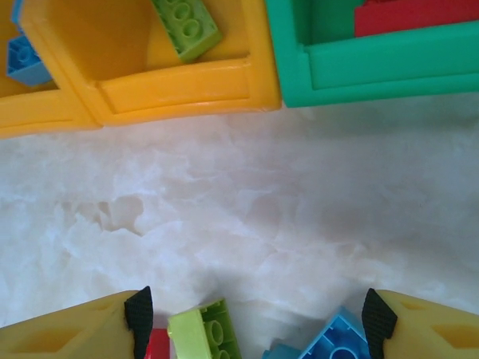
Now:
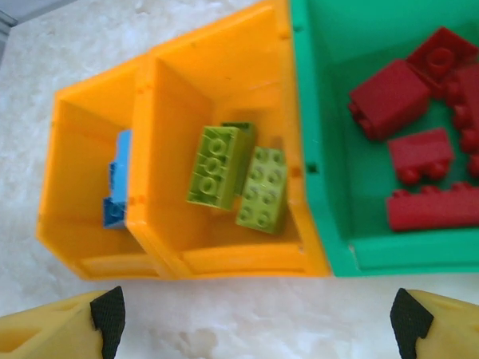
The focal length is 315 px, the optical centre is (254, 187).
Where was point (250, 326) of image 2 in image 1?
[182, 188]
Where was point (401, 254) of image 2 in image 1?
[367, 61]
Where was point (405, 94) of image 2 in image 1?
out of view
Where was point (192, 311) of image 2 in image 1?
[115, 178]
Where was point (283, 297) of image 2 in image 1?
[223, 153]
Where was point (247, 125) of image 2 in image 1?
out of view
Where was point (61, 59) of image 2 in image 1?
out of view
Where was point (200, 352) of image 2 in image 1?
[122, 222]
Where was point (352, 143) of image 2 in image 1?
out of view
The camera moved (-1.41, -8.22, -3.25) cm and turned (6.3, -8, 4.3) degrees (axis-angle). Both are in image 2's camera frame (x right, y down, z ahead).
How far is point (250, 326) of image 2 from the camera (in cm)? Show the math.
Match in image 1: (182, 188)
Lens distortion: small
With the camera's turn undone = (182, 188) rotated by (-6.3, 8, -4.3) degrees = (228, 226)
Shift in y = 226 - 326 = -100 px
Pixels from centre = 226 - 187 = 39 px
Depth = (focal length × move down - pixels from centre × move ahead) / shift = (315 × (-8.22) - 39 × (-3.25)) / (-100) = (-2589.3 - (-126.75)) / (-100) = -2462.55 / (-100) = 24.6 cm
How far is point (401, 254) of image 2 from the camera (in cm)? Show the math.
Match in image 1: (367, 61)
Lens distortion: small
With the camera's turn undone = (367, 61) rotated by (-6.3, 8, -4.3) degrees = (405, 84)
Shift in y = 84 - 254 = -170 px
Pixels from centre = 84 - 187 = -103 px
Depth = (focal length × move down - pixels from centre × move ahead) / shift = (315 × (-8.22) - (-103) × (-3.25)) / (-170) = (-2589.3 - 334.75) / (-170) = -2924.05 / (-170) = 17.2 cm
